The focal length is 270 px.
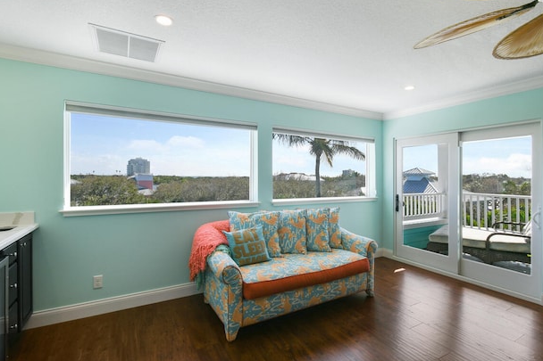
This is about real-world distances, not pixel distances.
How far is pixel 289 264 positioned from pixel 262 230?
48 centimetres

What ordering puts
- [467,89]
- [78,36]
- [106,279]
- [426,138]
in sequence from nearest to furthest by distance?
[78,36] → [106,279] → [467,89] → [426,138]

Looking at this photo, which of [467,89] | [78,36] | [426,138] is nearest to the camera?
[78,36]

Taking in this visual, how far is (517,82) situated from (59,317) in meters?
5.43

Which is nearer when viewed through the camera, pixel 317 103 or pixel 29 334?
pixel 29 334

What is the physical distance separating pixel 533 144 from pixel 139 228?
4517mm

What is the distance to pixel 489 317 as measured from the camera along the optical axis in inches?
104

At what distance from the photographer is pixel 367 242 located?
10.1ft

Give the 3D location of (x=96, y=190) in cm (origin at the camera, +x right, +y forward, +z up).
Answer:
(-185, 281, -10)

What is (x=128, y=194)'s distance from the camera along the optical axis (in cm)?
296

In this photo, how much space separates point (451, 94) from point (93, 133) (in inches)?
174

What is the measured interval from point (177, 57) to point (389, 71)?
217 cm

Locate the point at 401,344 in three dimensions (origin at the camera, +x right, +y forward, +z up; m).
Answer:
(1.07, 2.20, -1.36)

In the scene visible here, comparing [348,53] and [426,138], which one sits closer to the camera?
[348,53]

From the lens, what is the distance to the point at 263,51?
240cm

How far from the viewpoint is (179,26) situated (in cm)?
201

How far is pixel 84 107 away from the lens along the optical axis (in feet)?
8.72

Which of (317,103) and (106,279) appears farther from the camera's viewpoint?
(317,103)

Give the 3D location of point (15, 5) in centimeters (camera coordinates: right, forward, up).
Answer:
(-170, 177, 116)

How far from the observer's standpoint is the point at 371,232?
15.2 feet

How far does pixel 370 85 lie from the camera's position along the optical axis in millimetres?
3259

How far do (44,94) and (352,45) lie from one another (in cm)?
283

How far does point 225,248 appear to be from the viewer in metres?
2.62
